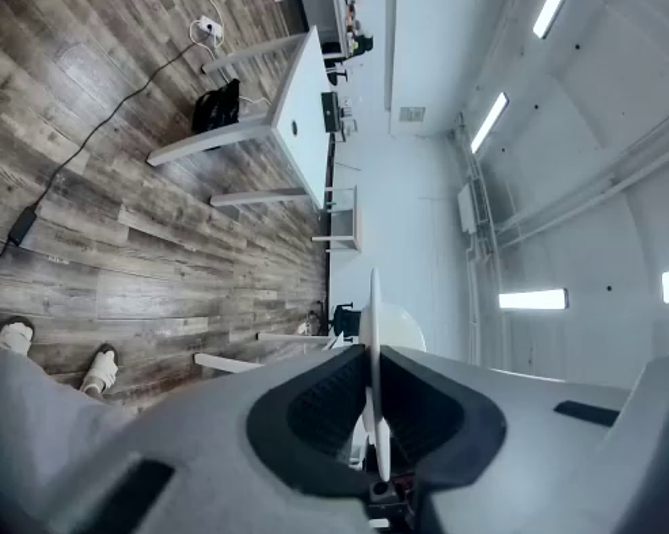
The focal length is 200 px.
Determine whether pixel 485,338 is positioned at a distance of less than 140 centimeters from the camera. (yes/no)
No.

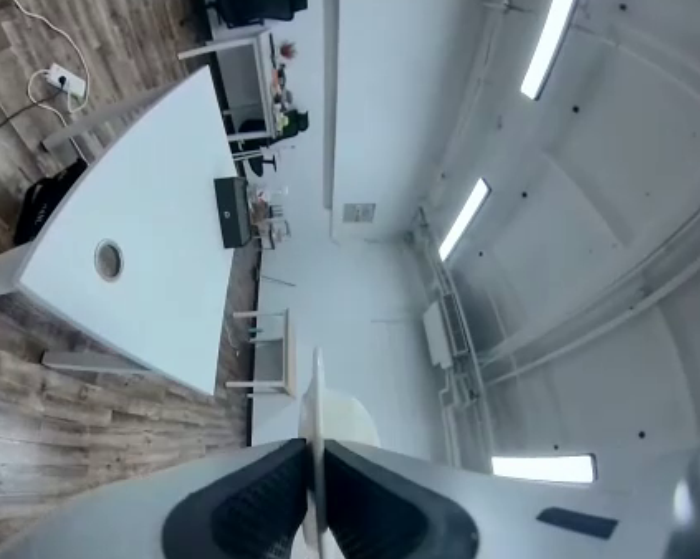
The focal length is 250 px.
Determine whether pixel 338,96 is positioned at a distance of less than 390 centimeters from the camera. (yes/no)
Yes.

